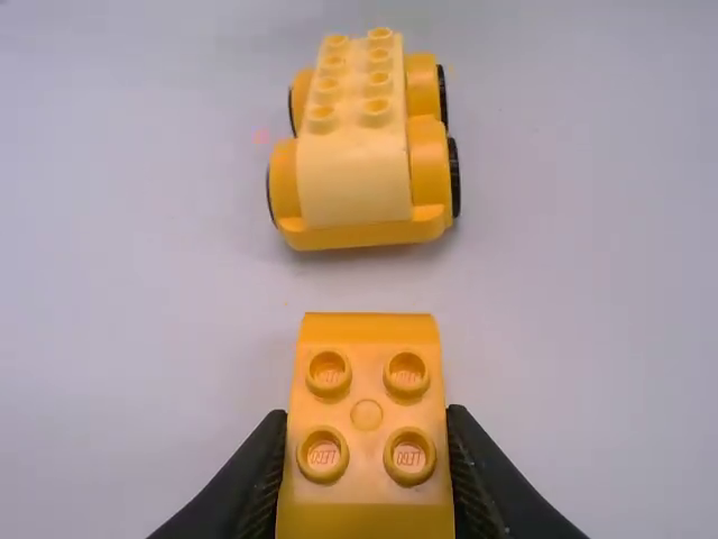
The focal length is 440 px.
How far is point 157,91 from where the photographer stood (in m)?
0.256

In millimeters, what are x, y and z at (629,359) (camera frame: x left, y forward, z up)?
(-70, 116, -23)

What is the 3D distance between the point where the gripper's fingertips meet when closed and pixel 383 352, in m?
0.018

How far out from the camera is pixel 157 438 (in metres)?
0.122

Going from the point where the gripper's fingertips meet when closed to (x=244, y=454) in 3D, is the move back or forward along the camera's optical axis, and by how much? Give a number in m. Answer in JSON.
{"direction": "back", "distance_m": 0.023}

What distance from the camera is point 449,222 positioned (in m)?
0.135

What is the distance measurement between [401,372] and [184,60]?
0.272m

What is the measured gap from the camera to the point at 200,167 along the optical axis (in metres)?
0.201

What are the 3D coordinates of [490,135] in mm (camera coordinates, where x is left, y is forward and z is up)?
(-51, 183, 58)

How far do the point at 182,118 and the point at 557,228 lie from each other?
195mm

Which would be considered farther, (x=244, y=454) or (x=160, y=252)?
(x=160, y=252)

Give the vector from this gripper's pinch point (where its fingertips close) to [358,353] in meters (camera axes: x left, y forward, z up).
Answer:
(0.003, 0.002, 0.017)

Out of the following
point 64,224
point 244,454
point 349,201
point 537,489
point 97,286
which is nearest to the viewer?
point 244,454

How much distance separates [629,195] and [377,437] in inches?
4.93

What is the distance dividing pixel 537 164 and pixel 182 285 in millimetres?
141

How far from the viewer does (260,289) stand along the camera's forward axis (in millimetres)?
151

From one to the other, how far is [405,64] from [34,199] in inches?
7.22

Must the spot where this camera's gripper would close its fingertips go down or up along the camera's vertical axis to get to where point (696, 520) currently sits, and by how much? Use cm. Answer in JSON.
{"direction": "down", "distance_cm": 1.8}

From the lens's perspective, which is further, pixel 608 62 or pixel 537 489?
pixel 608 62

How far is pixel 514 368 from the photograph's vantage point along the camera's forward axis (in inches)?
4.71

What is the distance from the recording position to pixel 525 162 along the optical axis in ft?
0.559

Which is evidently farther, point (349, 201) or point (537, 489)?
point (349, 201)

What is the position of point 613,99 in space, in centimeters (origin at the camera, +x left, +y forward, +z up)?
(-10.5, 18.7, 7.5)

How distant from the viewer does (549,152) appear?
172 mm

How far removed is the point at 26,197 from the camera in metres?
0.208

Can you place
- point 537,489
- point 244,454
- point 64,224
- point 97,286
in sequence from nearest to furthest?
point 244,454 → point 537,489 → point 97,286 → point 64,224

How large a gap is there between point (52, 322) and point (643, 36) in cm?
28.9
